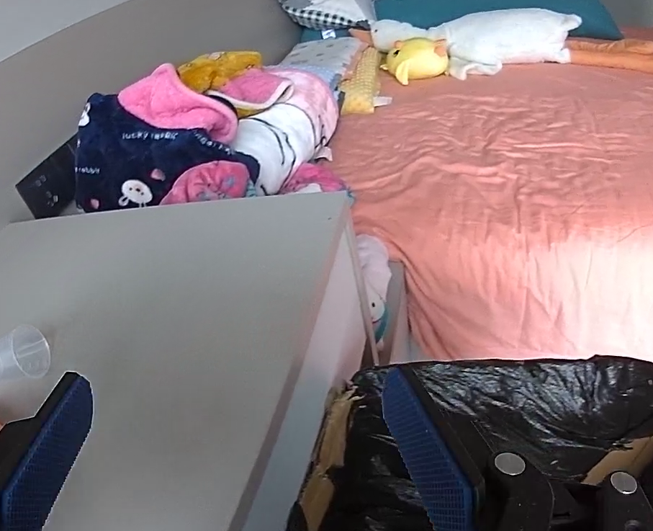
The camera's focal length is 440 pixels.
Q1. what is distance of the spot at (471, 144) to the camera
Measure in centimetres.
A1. 95 centimeters.

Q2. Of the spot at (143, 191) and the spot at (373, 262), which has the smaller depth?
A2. The spot at (143, 191).

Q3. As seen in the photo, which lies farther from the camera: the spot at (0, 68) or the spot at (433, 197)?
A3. The spot at (433, 197).

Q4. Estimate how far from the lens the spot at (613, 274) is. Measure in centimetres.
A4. 68 centimeters.

